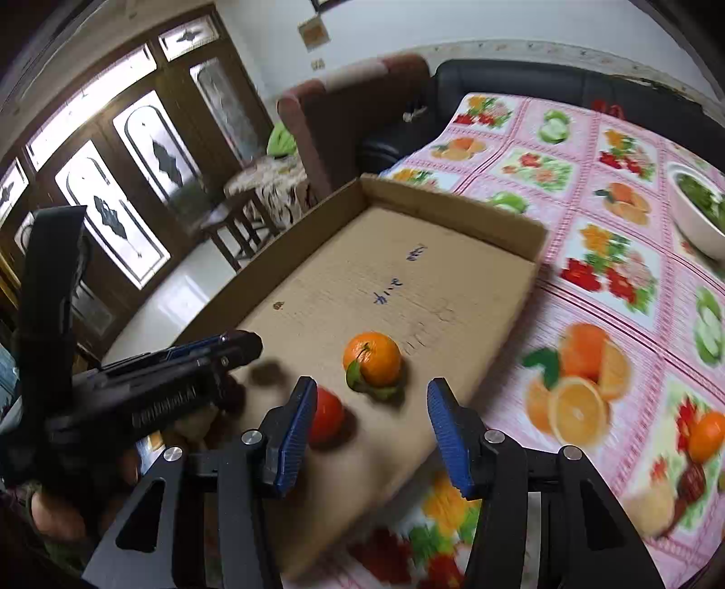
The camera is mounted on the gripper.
### Is the camera closer to the surface at (269, 82) than to the tomato near (325, 415)? True or false?
False.

### Is the camera closer to the tangerine near (373, 358) than to the surface at (244, 251)? True or false?
True.

### Is the camera closer to the surface at (297, 225) than to the surface at (178, 302)? True or false?
True.

### Is the camera closer to the surface at (509, 453) than to the surface at (190, 325)? True or false?
True.

### Depth reading at the surface at (172, 310) in cm? Number only.
198.6

